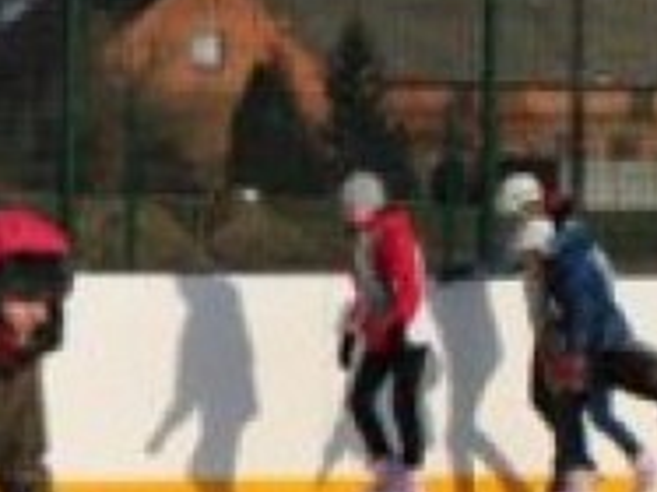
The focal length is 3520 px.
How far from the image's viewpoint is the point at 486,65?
632 inches

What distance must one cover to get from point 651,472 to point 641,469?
0.06 m

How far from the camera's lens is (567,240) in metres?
14.9

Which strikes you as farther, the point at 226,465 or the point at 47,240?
the point at 226,465

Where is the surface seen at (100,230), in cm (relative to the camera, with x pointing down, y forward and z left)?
(-7, 1567, 102)

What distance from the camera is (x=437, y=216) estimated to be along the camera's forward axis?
16.1 m

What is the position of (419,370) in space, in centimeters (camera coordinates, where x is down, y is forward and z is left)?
(53, 1510, -39)

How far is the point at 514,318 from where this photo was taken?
15834 mm

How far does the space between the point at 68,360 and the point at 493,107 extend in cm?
247

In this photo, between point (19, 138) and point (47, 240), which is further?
point (19, 138)

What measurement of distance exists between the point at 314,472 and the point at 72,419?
115cm

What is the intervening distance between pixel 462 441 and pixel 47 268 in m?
10.0

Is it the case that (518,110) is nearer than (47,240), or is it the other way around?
(47,240)

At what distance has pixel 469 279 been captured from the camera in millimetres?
15805

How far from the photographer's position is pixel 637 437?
1549 centimetres

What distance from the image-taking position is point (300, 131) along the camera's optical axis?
1588 cm

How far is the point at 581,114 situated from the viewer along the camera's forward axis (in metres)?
16.1

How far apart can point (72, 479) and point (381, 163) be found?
7.37 ft

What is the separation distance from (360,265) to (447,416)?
105 cm

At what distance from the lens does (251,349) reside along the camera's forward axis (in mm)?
15382

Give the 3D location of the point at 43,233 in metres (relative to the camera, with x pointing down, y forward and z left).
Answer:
(-0.02, 5.76, 0.47)
